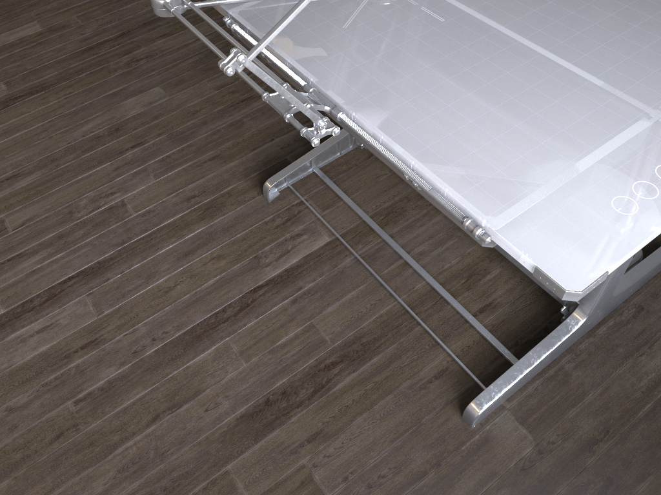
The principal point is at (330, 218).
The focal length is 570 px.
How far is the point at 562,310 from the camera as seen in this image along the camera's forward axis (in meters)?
1.59

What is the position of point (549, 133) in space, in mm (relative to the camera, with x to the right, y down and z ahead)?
(414, -161, 1084)

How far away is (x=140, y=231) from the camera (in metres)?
2.05

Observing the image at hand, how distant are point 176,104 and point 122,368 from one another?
123 centimetres

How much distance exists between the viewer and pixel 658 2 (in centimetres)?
135

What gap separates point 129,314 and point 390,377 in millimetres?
851

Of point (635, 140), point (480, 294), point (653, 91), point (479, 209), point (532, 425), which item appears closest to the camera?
point (479, 209)

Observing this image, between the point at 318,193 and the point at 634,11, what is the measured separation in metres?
1.14

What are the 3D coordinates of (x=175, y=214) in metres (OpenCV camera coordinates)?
(-0.57, -0.01, 2.08)

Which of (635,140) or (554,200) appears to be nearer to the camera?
(554,200)

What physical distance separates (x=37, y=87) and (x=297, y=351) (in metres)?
1.88

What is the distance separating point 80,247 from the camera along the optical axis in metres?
2.02

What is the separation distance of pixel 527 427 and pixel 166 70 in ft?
6.98

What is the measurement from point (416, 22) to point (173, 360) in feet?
3.84

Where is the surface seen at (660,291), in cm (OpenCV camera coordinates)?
(99, 22, 172)

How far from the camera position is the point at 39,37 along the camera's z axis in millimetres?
2942

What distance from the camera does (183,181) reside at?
2.19 m

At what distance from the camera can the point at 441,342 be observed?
1.65 meters

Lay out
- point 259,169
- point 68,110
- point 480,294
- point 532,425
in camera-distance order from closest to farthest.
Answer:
point 532,425 < point 480,294 < point 259,169 < point 68,110

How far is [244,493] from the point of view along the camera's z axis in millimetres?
1455

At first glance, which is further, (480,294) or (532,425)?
(480,294)

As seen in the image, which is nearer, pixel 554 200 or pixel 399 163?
pixel 554 200

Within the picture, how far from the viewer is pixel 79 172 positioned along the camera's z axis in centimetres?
227
